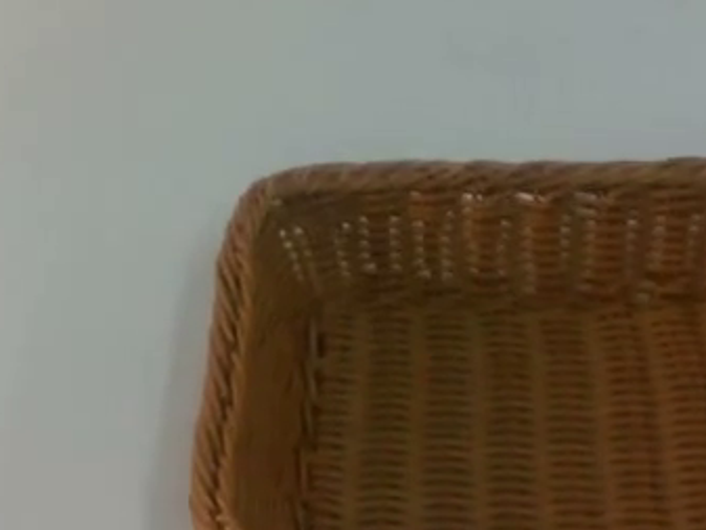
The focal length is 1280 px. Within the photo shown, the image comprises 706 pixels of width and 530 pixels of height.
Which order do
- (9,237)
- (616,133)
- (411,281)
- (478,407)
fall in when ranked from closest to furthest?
1. (478,407)
2. (411,281)
3. (9,237)
4. (616,133)

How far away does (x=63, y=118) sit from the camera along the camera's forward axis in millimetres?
639

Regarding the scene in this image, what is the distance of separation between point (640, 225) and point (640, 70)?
0.162 meters

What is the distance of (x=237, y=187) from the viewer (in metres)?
0.604

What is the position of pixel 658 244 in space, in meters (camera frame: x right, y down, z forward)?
(0.124, -0.008, 0.529)

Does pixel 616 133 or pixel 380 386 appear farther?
pixel 616 133

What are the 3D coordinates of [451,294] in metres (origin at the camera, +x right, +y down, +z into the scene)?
(0.042, 0.012, 0.543)

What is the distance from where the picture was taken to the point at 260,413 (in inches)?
18.18

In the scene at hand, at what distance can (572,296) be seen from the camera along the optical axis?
21.27 inches

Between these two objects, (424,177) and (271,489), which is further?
(424,177)

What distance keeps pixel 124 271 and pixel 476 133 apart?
18.5 cm

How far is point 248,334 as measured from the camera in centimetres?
46.5

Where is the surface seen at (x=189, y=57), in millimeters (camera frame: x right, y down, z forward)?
(-85, -108, 672)

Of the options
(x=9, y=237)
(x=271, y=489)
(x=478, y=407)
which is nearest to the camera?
(x=271, y=489)

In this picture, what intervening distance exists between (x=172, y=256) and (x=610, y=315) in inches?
7.61

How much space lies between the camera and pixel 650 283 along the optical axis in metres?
0.538

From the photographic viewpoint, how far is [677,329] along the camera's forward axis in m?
0.531

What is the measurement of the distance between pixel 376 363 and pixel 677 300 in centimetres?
12.9

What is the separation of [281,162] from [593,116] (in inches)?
6.11

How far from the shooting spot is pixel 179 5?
0.702m

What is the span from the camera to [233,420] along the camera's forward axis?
43.7 centimetres

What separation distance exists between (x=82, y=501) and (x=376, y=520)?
0.114m

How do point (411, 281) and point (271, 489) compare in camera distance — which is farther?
point (411, 281)
